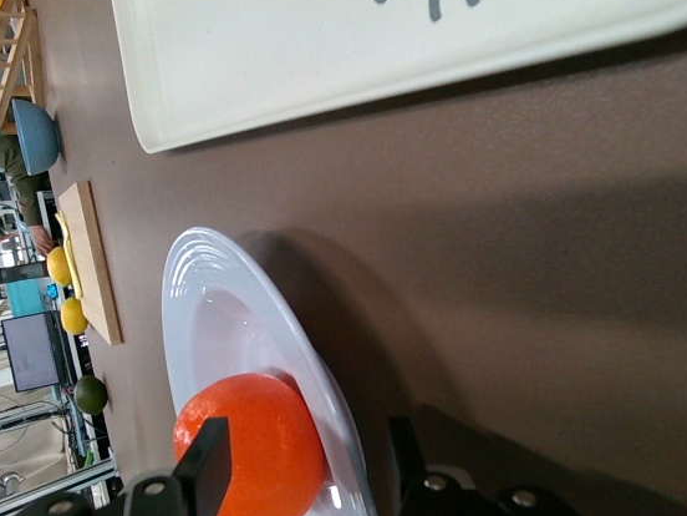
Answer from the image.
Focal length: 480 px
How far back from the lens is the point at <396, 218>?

15.7 centimeters

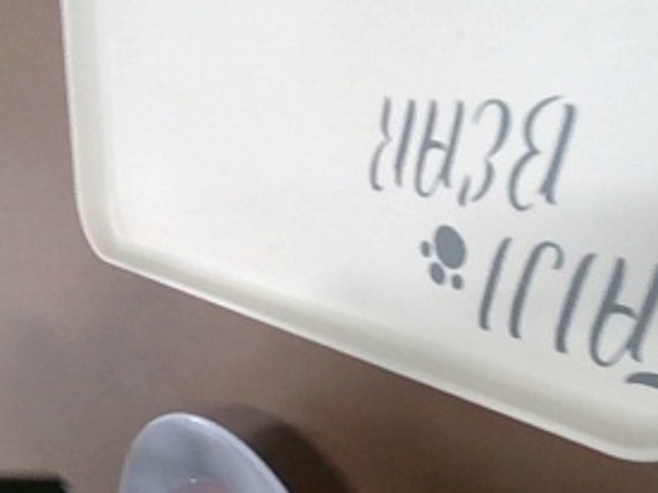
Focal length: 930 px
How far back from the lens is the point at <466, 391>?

26.7 centimeters

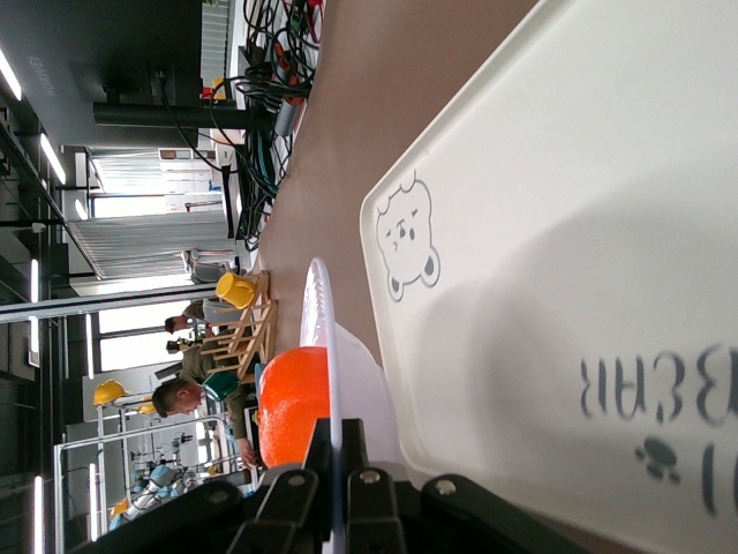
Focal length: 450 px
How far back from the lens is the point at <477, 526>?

9.6 centimeters

